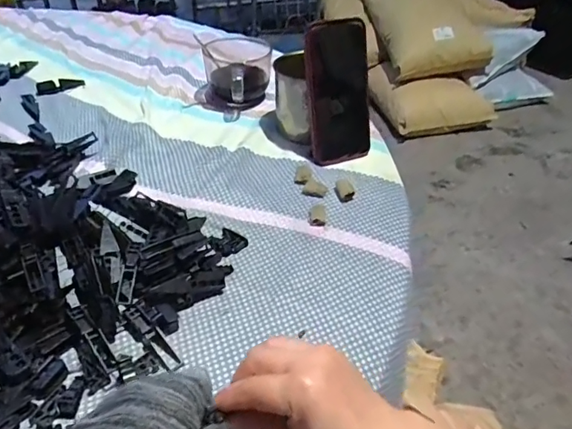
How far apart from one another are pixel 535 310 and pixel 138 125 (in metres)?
1.299

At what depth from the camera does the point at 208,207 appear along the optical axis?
1.655ft

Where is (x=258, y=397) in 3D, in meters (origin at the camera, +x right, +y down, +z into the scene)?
(-0.016, 0.108, 0.278)

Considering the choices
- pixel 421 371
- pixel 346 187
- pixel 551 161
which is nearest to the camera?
pixel 346 187

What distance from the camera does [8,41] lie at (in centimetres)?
86.1

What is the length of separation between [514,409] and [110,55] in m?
1.216

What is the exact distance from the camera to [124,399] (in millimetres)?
248

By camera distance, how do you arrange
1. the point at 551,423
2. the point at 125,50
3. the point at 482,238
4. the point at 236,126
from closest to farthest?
the point at 236,126 → the point at 125,50 → the point at 551,423 → the point at 482,238

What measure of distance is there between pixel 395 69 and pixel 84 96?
6.175ft

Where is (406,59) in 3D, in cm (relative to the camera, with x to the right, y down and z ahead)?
(58.4, -75.5, 230.0)

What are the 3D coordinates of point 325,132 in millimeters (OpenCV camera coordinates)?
(47, -98, 562)

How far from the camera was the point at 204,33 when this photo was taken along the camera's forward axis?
0.898 m

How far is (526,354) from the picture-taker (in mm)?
1314

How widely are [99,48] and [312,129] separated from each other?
20.01 inches

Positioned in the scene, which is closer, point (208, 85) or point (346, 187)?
point (346, 187)

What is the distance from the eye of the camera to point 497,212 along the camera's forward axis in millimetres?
1755

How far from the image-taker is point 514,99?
7.804 ft

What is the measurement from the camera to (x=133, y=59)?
80.8cm

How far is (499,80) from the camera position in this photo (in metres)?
2.449

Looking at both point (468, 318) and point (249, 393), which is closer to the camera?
point (249, 393)

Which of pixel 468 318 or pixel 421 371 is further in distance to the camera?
pixel 468 318

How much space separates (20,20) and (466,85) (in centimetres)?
206.5

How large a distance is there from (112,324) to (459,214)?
1.551 m
